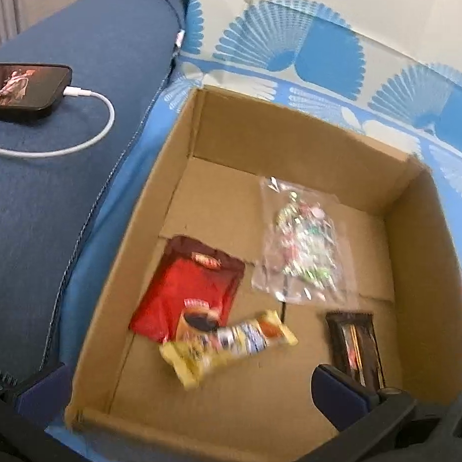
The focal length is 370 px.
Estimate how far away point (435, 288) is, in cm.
30.3
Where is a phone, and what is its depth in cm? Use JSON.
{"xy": [4, 92], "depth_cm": 24.9}
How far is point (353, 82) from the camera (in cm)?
56.1
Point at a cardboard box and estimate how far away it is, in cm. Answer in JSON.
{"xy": [252, 412], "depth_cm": 28.9}
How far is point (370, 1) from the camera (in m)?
0.442
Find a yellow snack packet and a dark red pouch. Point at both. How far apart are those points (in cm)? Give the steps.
Yellow snack packet: at (194, 356), depth ~ 27.3 cm
Dark red pouch: at (188, 297), depth ~ 32.7 cm
Gap across the image ~ 4.1 cm
Depth gap = 32.7 - 27.3 = 5.4 cm
Total distance = sqrt(gap across the image**2 + depth gap**2) = sqrt(4.1**2 + 5.4**2) = 6.8 cm
